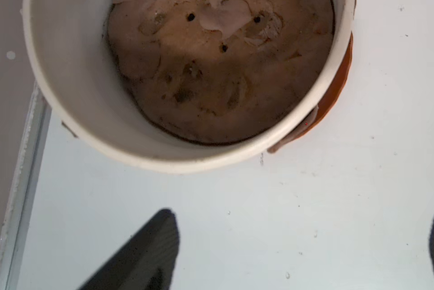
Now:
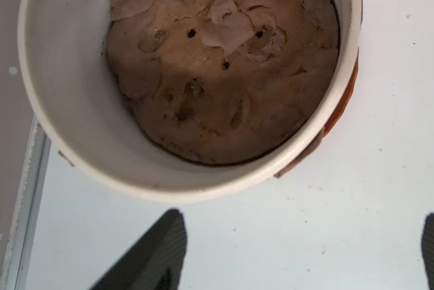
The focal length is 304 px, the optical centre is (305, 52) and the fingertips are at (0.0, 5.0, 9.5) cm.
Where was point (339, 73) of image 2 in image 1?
[332, 54]
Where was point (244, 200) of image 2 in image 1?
[239, 183]
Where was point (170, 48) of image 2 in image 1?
[169, 31]
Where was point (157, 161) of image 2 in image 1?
[156, 138]
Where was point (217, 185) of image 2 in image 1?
[214, 156]
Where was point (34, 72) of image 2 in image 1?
[39, 47]
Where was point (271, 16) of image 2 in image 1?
[268, 2]
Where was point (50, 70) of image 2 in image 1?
[54, 46]
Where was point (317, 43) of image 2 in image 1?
[312, 29]
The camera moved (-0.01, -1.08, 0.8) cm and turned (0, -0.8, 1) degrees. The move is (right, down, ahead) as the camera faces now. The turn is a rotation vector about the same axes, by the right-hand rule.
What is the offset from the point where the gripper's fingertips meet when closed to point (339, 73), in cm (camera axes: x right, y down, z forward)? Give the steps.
In image 1: (332, 54)
Lens distortion: small, but non-square pixels can throw off triangulation
Depth ≈ 16.4 cm
Right of the camera = (x - centre x) · depth / focal length = (339 - 305) · 16.4 / 304 = 1.8 cm
Down from the camera = (y - centre y) · depth / focal length = (73 - 52) · 16.4 / 304 = 1.1 cm
Offset = (right, down, depth) - fingertips = (1.8, 1.1, 16.4) - (0.0, 5.0, 9.5) = (1.8, -3.9, 6.9) cm
Between the fingers? no
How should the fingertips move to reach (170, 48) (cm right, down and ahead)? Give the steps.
In image 1: (169, 31)
Lens distortion: small, but non-square pixels can throw off triangulation
Depth ≈ 22.9 cm
Right of the camera = (x - centre x) · depth / focal length = (170 - 305) · 22.9 / 304 = -10.2 cm
Down from the camera = (y - centre y) · depth / focal length = (48 - 52) · 22.9 / 304 = -0.3 cm
Offset = (right, down, depth) - fingertips = (-10.2, -0.3, 22.9) - (0.0, 5.0, 9.5) = (-10.2, -5.3, 13.4) cm
Between the fingers? no
